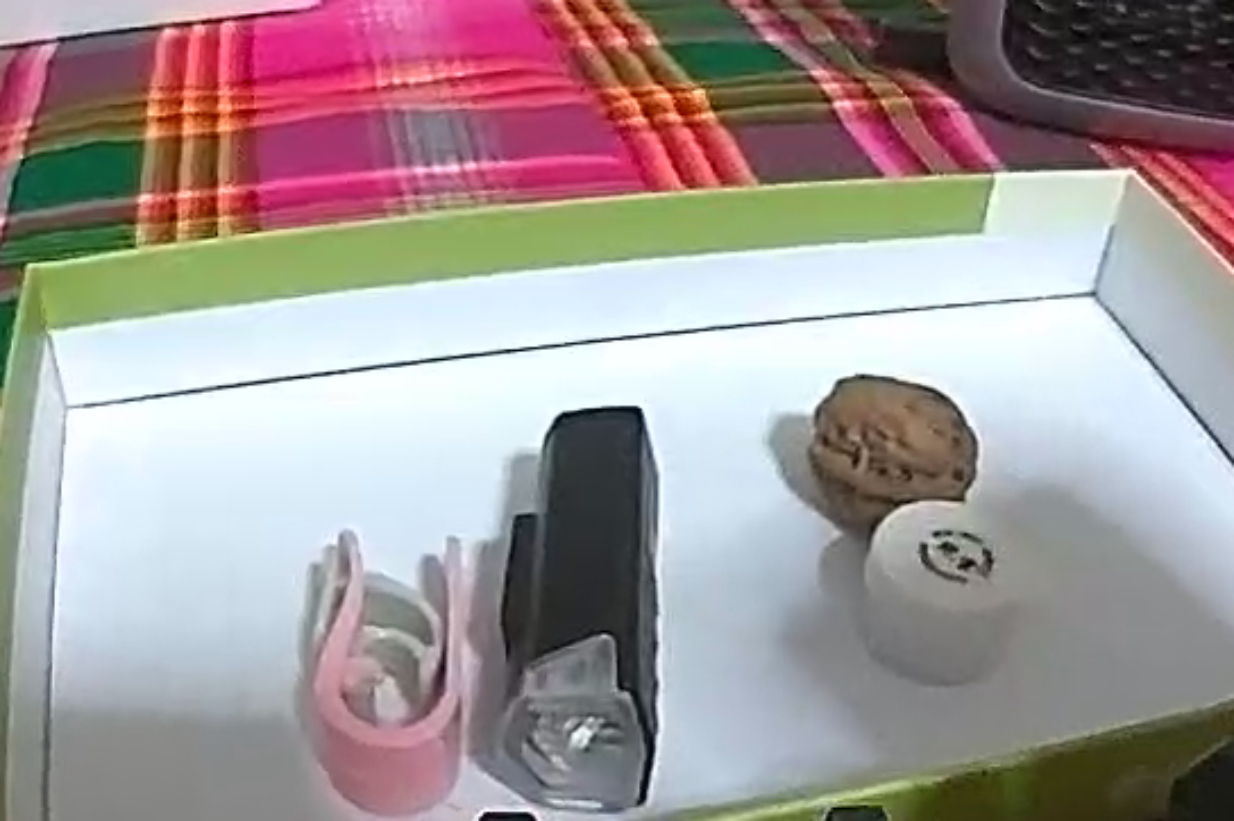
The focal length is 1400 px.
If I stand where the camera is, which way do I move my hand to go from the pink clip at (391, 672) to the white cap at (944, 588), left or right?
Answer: Right
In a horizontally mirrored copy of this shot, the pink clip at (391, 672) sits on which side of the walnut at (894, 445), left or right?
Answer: Right
